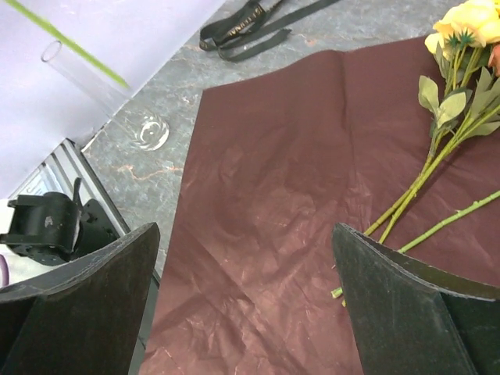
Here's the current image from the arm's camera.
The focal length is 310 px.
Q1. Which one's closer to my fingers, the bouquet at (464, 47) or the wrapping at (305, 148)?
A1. the wrapping

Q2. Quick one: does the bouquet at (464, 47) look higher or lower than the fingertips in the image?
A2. higher

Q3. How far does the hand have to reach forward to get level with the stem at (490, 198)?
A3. 0.117 m

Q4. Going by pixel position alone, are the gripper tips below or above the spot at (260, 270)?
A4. above

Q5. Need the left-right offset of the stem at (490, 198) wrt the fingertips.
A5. right 0.260 m

